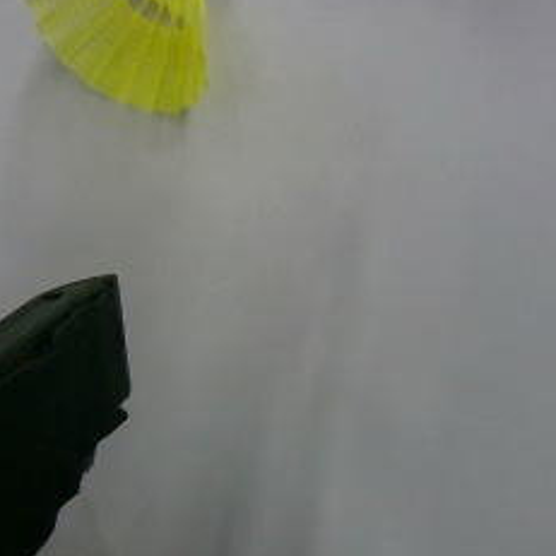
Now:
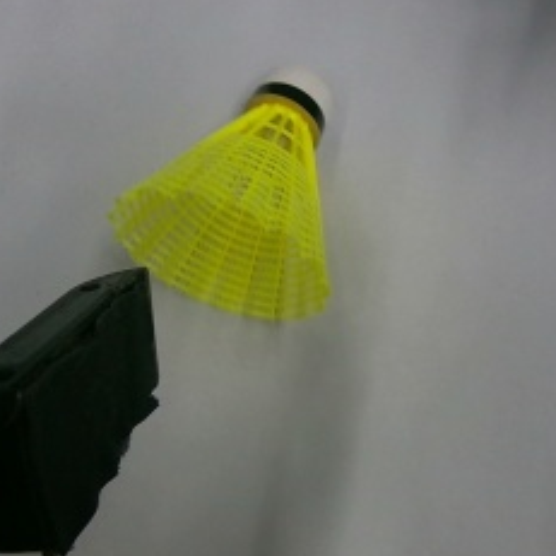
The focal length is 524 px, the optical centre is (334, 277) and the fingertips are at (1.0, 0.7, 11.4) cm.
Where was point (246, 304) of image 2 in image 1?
[156, 101]
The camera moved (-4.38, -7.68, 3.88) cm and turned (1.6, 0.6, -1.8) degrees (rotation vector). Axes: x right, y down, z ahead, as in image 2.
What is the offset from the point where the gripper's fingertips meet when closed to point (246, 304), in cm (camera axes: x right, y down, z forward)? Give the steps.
Same point in image 1: (156, 101)
Lens distortion: small
Without the rotation = (156, 101) rotated by (-1.6, -0.6, 1.8) degrees = (157, 111)
Parallax in y = 111 - 304 = -193 px
Pixels from centre = 111 - 277 = -166 px
Depth = (focal length · move down - pixels from centre · move ahead) / parallax = (524 · (-7.68) - (-166) · 3.88) / (-193) = (-4024.32 - (-644.08)) / (-193) = -3380.24 / (-193) = 17.5 cm
Right of the camera = (x - centre x) · depth / focal length = (246 - 334) · 17.5 / 524 = -2.9 cm
Down from the camera = (y - centre y) · depth / focal length = (304 - 277) · 17.5 / 524 = 0.9 cm
From the fingertips = (right, down, depth) - fingertips = (-2.9, 0.9, 17.5) - (1.0, 0.7, 11.4) = (-3.9, 0.2, 6.1) cm
Between the fingers? no
